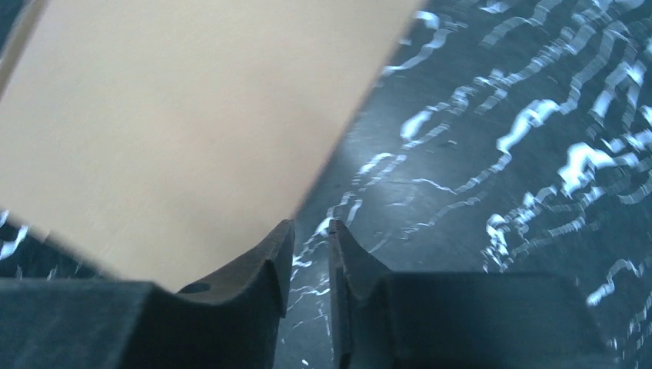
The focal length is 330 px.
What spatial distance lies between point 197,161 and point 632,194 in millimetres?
315

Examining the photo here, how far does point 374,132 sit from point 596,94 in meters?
0.167

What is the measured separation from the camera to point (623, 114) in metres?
0.246

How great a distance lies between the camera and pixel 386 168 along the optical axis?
253 millimetres

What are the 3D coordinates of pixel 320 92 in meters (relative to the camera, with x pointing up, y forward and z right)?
(0.053, 0.187, -0.004)

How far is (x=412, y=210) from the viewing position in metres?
0.256

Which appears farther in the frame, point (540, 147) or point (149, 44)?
point (540, 147)

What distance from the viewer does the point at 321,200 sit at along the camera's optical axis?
0.257 meters

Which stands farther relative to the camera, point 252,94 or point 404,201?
point 404,201

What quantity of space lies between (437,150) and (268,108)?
5.26 inches

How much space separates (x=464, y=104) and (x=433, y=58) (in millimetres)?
41

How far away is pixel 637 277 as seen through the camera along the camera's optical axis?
0.259 meters

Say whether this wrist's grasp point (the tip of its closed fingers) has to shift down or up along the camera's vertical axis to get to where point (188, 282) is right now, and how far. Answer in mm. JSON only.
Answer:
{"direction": "down", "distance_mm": 40}

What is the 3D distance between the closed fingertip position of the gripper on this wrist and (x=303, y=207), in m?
0.109

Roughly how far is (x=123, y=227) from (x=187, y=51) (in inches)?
4.32

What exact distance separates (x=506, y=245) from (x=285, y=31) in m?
0.222

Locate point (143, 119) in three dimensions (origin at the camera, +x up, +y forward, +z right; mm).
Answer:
(39, 191, -106)

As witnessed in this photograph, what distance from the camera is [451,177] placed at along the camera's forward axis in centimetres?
25.3

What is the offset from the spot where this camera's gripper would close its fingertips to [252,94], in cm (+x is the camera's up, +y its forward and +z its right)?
(7.0, 3.9, -3.4)

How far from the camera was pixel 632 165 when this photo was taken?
250 mm

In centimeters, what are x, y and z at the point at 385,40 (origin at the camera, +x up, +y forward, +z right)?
(8.1, 18.3, 3.3)

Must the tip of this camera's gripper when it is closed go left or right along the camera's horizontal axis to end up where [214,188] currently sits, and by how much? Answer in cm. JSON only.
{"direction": "left", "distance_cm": 5.7}

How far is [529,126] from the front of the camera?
248 mm

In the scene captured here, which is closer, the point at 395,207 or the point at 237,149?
the point at 237,149

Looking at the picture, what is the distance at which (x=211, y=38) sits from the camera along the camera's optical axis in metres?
0.186
